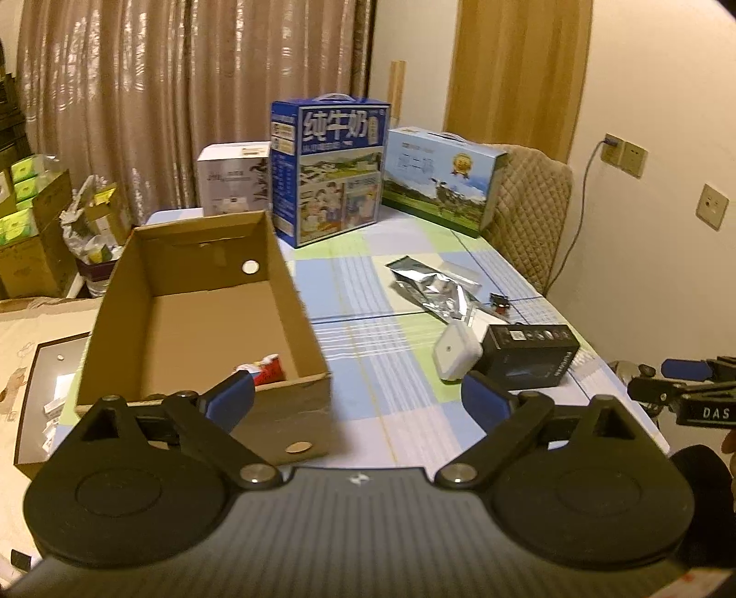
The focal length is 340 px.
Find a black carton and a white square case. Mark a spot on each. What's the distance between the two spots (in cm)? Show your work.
Black carton: pixel (529, 350), depth ≈ 36.8 cm
White square case: pixel (455, 352), depth ≈ 40.8 cm
Difference in the image plane ≈ 8.3 cm
Depth difference = 40.8 - 36.8 = 4.0 cm
Distance = sqrt(difference in the image plane^2 + depth difference^2) = sqrt(8.3^2 + 4.0^2) = 9.2 cm
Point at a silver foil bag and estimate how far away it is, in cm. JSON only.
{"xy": [432, 285], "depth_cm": 53.9}
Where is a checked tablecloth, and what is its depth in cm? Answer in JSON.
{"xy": [382, 364], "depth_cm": 44.4}
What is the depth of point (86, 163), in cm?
124.1
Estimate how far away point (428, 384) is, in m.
0.418
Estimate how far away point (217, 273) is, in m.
0.520
